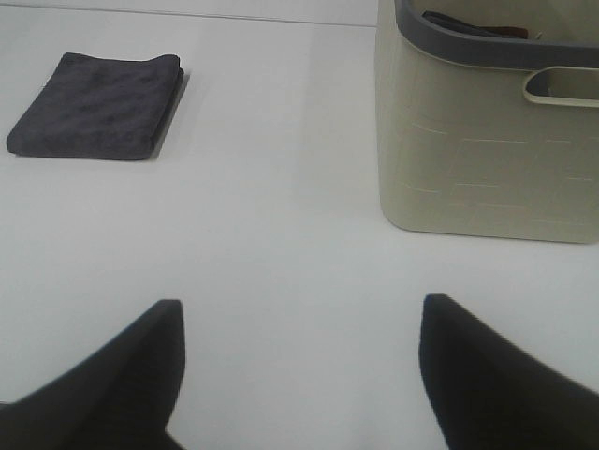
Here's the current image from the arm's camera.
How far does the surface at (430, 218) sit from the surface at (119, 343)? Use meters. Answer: Around 0.364 m
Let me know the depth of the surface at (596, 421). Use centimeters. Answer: Around 6.6 cm
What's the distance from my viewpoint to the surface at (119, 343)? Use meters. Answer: Around 0.093 m
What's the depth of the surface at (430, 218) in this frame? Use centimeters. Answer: Around 42.3 cm
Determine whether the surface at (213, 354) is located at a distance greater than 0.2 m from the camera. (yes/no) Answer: Yes
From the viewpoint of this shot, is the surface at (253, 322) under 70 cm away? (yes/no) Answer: Yes
